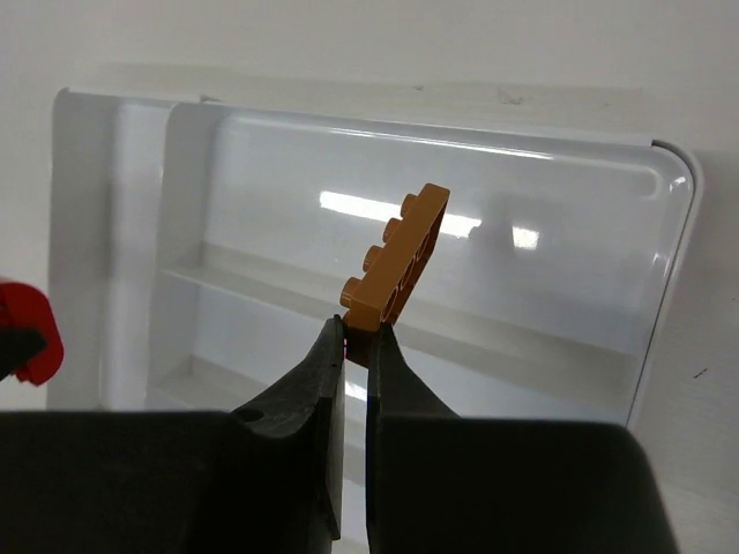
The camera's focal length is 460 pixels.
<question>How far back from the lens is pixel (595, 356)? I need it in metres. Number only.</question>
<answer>0.208</answer>
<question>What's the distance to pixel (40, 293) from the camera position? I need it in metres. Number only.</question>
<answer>0.256</answer>
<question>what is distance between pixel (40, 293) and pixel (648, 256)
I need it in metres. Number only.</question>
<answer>0.317</answer>
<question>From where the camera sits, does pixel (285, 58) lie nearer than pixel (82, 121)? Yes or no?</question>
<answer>Yes.</answer>
